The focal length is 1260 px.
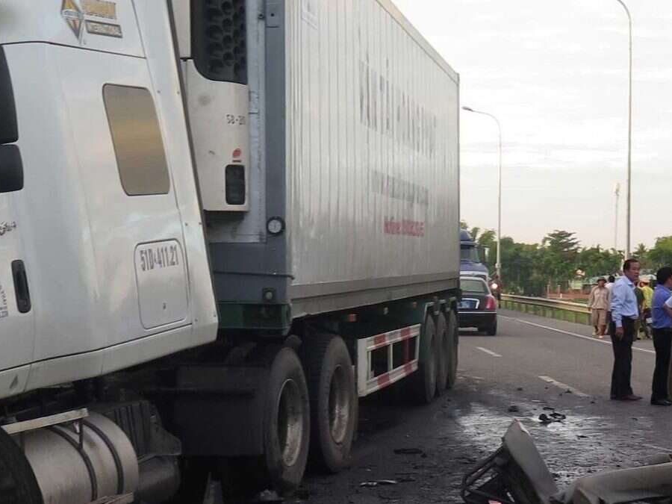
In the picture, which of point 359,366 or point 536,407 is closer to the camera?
point 359,366

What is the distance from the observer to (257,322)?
7878 mm

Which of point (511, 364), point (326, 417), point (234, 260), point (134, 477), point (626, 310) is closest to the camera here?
point (134, 477)

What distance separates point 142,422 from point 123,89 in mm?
1833

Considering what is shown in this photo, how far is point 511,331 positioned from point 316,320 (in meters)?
25.3

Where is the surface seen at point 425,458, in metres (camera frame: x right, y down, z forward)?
(0.74, 1.71, 10.48)

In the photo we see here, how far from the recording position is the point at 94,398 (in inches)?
255

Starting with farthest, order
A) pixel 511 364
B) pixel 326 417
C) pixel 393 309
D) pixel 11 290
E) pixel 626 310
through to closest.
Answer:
pixel 511 364 > pixel 626 310 > pixel 393 309 > pixel 326 417 > pixel 11 290

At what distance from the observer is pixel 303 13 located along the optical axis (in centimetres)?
848

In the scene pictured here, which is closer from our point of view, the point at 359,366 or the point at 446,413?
the point at 359,366

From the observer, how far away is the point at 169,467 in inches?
278

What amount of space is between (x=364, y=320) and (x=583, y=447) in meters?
2.21

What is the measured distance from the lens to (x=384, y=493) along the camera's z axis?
8.85 meters

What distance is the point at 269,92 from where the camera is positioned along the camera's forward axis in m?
7.93

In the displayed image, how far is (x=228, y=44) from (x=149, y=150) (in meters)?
1.61

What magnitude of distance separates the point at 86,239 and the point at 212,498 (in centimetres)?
258

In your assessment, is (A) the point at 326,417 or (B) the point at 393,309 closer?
(A) the point at 326,417

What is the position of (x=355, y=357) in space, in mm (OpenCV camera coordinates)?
(160, 888, 10635)

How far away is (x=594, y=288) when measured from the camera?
33696mm

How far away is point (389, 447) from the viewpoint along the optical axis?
437 inches

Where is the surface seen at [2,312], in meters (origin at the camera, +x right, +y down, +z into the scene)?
(-1.39, 0.25, 5.24)

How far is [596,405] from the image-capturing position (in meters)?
14.7

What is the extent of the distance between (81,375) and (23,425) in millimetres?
445
